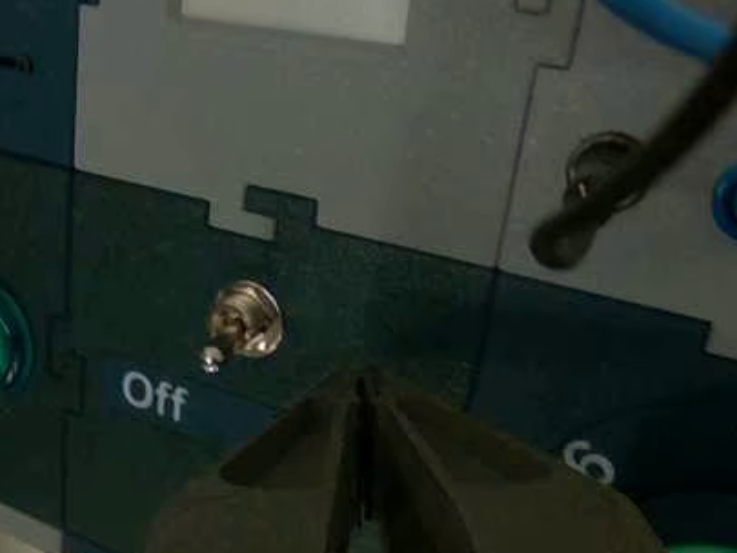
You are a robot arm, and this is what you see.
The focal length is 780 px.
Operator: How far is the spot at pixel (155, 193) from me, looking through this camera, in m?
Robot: Roughly 0.167 meters.
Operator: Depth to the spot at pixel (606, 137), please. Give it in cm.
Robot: It's about 13.1 centimeters away.
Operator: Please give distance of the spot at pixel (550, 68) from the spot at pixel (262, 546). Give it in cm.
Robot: About 9.4 centimeters.
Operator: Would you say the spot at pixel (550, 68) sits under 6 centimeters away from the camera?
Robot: No
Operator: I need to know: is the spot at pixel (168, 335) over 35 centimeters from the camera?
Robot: No
